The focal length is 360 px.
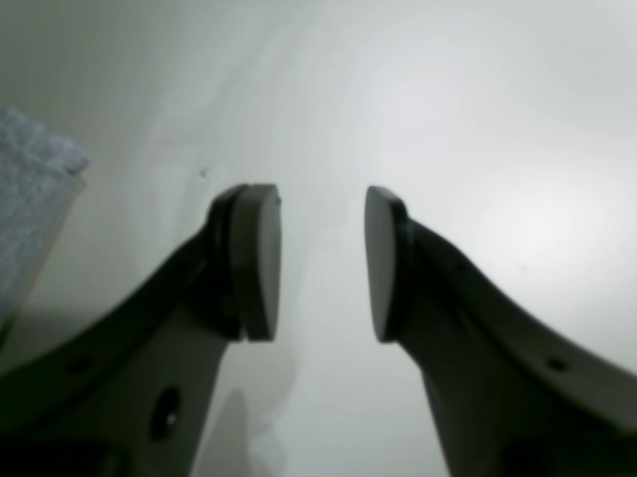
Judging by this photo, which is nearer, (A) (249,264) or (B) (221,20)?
(A) (249,264)

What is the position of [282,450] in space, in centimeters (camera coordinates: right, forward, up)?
(-2.1, 20.7, -12.2)

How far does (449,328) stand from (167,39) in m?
0.264

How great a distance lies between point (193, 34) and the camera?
249mm

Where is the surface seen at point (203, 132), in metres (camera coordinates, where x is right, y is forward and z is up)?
(-0.075, 0.236, 0.069)

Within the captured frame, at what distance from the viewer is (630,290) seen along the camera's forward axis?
0.818ft

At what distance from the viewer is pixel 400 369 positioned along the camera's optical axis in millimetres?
224

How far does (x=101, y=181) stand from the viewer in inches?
8.72

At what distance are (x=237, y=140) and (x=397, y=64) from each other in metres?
0.130

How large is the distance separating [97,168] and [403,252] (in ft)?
0.693

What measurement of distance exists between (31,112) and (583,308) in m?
0.378

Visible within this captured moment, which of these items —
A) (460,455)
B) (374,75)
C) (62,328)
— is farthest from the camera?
(374,75)

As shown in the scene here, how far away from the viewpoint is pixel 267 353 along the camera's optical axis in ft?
0.710

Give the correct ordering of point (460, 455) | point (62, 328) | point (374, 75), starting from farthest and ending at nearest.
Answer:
point (374, 75), point (62, 328), point (460, 455)

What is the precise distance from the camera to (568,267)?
0.248 m

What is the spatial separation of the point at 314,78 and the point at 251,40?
52 millimetres

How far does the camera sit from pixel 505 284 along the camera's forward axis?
0.788ft

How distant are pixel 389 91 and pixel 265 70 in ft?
0.289

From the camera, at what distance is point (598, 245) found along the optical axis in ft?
0.833

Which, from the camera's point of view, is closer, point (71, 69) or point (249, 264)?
point (249, 264)

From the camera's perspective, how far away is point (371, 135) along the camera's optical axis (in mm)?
251

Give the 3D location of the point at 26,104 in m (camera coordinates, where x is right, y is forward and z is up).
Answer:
(-0.181, 0.224, 0.083)
